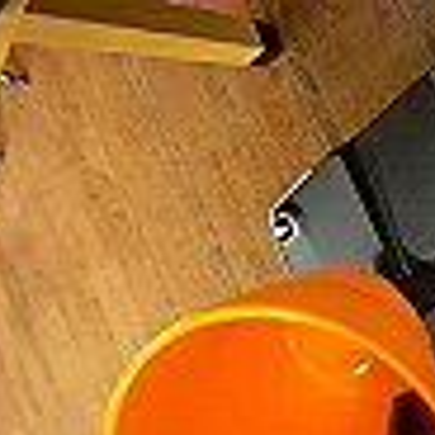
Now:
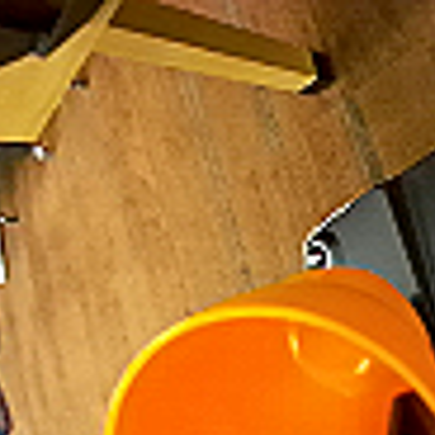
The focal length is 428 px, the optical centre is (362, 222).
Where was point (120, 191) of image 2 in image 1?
[81, 188]
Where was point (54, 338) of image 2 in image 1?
[37, 344]
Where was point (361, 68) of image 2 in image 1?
[307, 34]
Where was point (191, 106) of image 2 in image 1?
[141, 92]
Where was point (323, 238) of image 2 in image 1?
[288, 210]
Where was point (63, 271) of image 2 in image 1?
[35, 277]
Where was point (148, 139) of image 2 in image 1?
[102, 131]
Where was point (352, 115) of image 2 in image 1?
[304, 83]
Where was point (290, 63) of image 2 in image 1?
[233, 36]
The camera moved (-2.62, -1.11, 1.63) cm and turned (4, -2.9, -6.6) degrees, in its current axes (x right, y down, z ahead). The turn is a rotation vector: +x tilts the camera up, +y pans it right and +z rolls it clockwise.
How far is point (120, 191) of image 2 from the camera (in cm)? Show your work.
Same point in image 1: (81, 188)
Lens distortion: small
Corrected for the turn = (81, 188) rotated by (-4, 2.9, 6.6) degrees = (116, 189)
Disparity in x = 116 - 120 = -4 px, too small to triangulate
Depth ≈ 179.9 cm
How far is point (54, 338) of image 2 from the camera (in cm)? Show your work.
Same point in image 1: (37, 344)
Lens distortion: small
Corrected for the turn = (37, 344) rotated by (-4, 2.9, 6.6) degrees = (51, 335)
Disparity in x = 51 - 54 = -3 px, too small to triangulate
Depth ≈ 228.9 cm
